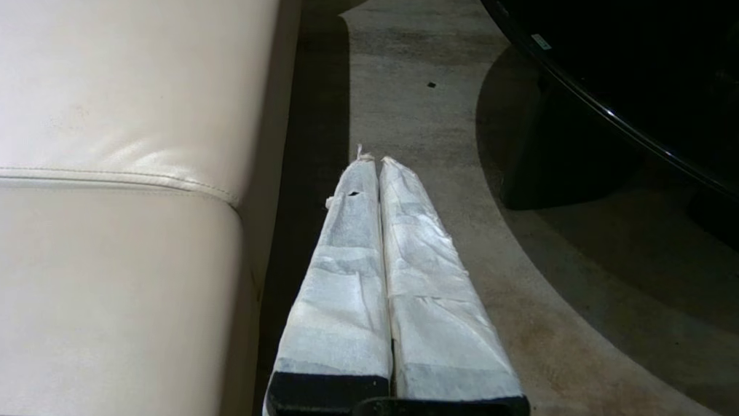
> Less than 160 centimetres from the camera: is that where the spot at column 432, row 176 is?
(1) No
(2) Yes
2
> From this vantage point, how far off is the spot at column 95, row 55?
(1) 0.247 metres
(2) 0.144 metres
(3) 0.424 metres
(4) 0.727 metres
3
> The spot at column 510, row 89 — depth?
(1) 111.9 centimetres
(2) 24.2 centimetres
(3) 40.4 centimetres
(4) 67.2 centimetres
1
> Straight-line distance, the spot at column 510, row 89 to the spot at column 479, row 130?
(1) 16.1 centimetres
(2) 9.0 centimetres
1
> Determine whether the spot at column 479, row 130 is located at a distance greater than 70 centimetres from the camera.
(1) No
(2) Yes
2
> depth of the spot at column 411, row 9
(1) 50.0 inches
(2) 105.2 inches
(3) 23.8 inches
1
